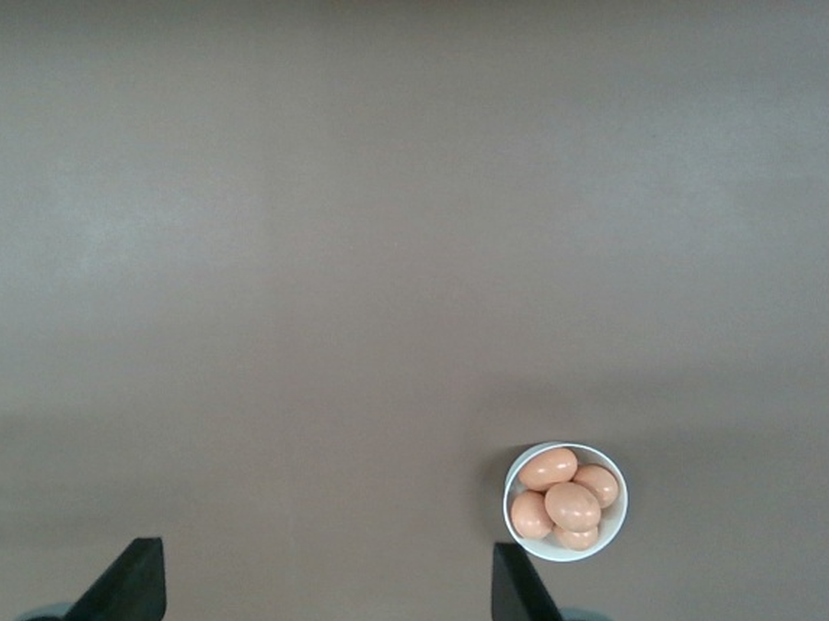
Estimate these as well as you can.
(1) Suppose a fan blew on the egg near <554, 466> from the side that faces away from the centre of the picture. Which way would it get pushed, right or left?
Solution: left
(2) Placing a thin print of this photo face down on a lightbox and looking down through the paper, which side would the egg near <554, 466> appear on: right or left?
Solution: left
